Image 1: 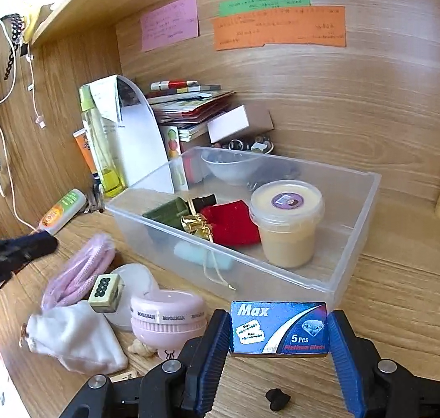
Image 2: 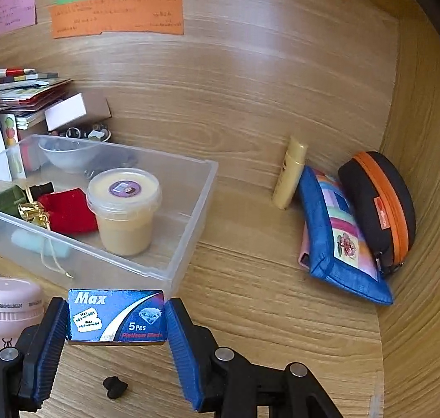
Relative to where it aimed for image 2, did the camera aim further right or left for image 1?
left

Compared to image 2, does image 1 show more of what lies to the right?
no

